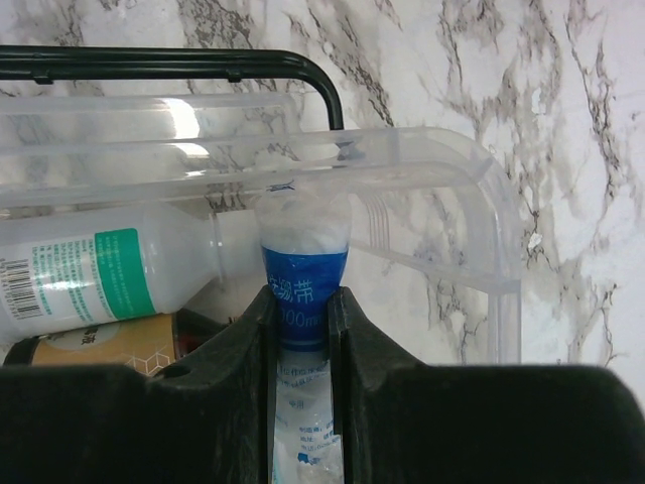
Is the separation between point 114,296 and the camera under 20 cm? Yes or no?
Yes
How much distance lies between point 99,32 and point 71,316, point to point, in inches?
5 in
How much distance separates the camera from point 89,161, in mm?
172 mm
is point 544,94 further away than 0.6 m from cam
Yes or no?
No
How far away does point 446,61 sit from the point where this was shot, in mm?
219 mm
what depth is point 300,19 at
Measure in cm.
19 cm
